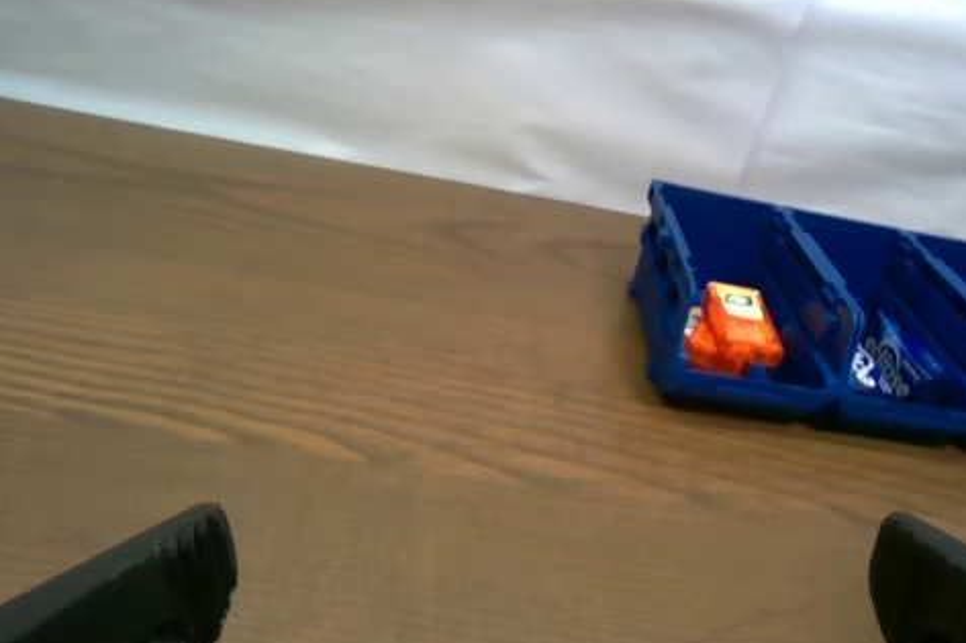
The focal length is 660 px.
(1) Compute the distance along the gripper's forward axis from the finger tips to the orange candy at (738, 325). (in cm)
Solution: 29.4
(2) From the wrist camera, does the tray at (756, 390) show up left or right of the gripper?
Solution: right
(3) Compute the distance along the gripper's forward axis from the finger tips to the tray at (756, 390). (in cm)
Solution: 25.7
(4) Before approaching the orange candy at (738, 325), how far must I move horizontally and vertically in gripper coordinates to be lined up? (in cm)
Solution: 10.3 right, 11.7 down
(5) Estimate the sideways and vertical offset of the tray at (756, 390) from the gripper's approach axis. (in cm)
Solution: 10.9 right, 13.9 down
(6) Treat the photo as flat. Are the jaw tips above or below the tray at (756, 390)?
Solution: below
